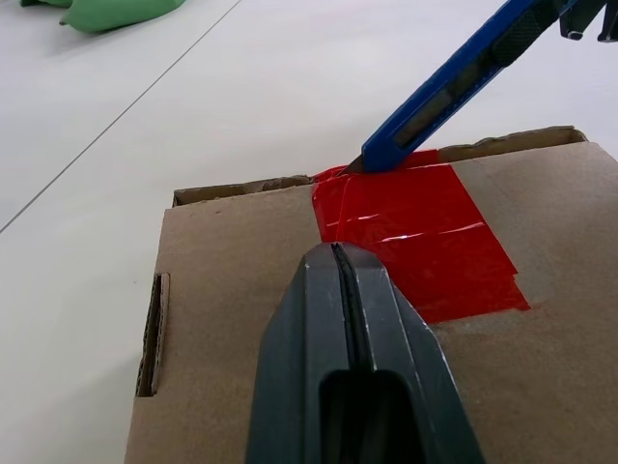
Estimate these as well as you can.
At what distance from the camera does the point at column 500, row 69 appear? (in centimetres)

That's 11.9 centimetres.

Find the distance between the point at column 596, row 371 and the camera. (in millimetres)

I'd estimate 81 millimetres.

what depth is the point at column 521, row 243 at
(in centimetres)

About 10.7 centimetres from the camera.

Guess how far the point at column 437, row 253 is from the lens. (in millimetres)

Maybe 107 millimetres.

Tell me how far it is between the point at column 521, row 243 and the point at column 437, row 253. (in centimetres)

Roughly 2.4 centimetres in a straight line.

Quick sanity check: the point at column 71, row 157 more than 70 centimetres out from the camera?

Nope.

